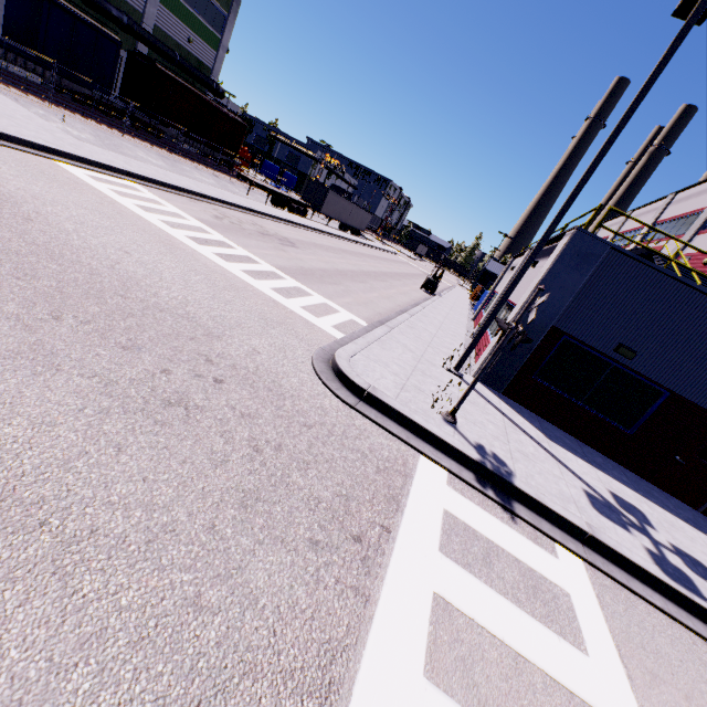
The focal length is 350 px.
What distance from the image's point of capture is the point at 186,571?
8.87 ft

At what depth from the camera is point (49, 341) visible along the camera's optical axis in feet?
13.5

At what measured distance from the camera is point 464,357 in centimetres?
1017

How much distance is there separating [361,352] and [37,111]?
20.8 m

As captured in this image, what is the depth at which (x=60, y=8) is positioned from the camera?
65.6 ft

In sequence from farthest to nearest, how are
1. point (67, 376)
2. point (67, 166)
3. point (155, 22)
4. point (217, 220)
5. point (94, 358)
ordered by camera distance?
1. point (155, 22)
2. point (217, 220)
3. point (67, 166)
4. point (94, 358)
5. point (67, 376)

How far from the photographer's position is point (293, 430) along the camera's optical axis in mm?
4848

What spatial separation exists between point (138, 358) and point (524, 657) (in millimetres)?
5461

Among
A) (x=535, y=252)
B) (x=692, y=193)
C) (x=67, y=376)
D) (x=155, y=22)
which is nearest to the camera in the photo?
(x=67, y=376)

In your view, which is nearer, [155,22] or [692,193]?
[692,193]

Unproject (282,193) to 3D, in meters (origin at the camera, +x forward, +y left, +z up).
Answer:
(29.88, 6.02, 13.49)

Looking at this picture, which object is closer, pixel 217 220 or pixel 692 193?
pixel 217 220

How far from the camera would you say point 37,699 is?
1847mm

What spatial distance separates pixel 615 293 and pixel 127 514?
11.5 m

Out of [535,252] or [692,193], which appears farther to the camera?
[692,193]

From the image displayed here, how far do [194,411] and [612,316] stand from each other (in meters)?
10.7

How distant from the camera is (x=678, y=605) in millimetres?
5488

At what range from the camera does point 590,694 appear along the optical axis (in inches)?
136

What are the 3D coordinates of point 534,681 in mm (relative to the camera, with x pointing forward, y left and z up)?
(3291, -1682, -3049)

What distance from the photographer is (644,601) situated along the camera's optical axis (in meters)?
5.28

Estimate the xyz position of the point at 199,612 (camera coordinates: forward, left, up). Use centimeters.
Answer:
(252, 110, -184)

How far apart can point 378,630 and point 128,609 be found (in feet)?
6.38

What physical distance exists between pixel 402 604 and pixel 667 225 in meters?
33.7
